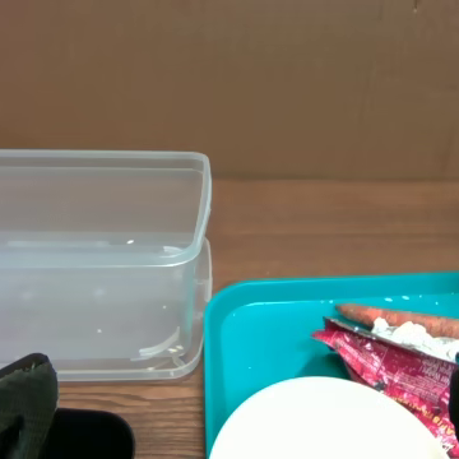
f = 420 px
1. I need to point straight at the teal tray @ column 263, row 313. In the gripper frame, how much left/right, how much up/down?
0.7 cm to the right / 15.0 cm down
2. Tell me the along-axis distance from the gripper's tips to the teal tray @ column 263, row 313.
Around 22.3 cm
